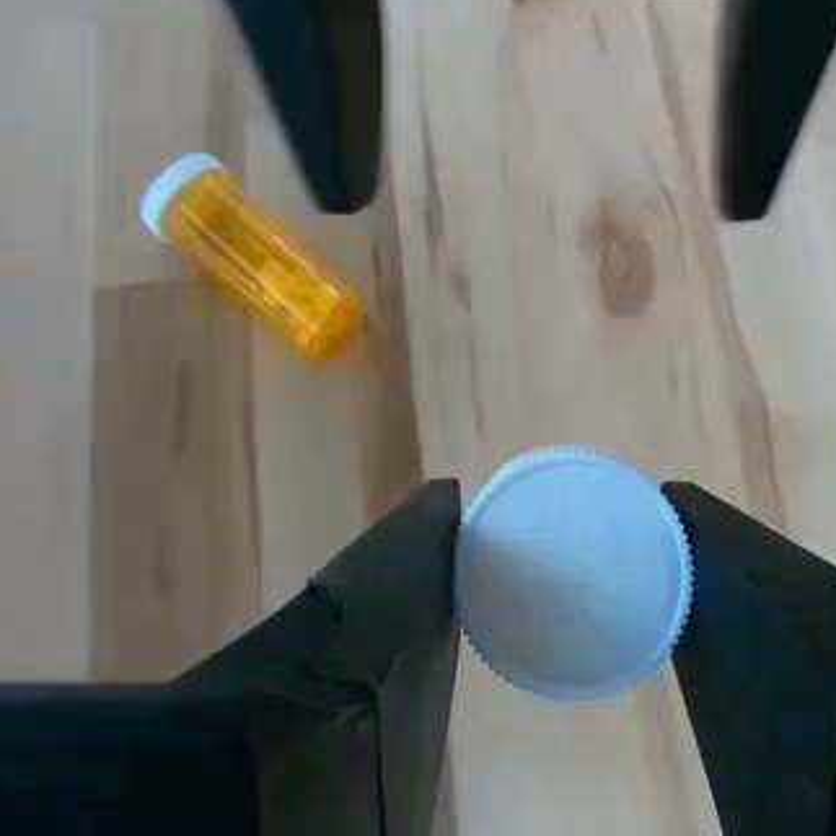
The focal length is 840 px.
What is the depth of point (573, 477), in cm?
9.2
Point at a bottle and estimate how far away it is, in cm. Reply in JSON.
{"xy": [200, 216], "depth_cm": 22.2}
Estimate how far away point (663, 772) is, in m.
0.207
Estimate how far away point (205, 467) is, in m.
0.221
